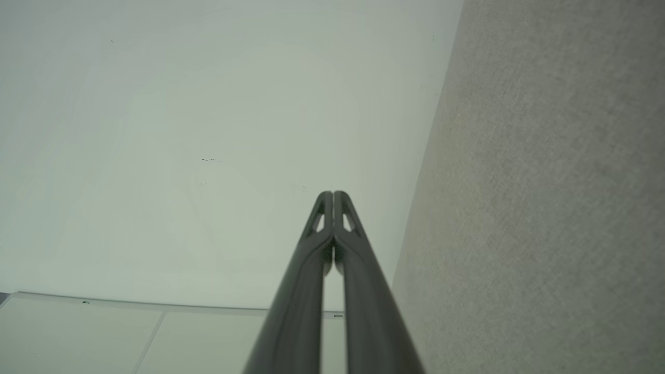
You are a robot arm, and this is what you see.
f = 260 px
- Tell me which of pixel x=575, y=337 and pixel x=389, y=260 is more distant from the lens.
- Pixel x=389, y=260
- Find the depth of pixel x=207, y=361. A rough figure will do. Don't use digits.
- Eight hundred six millimetres
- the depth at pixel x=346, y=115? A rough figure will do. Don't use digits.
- Five hundred seventy-seven millimetres
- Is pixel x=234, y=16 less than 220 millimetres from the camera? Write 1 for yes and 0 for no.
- 0
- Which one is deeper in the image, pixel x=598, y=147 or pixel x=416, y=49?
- Pixel x=416, y=49
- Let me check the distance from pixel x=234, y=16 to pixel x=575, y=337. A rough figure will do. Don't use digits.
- Six hundred twenty-one millimetres
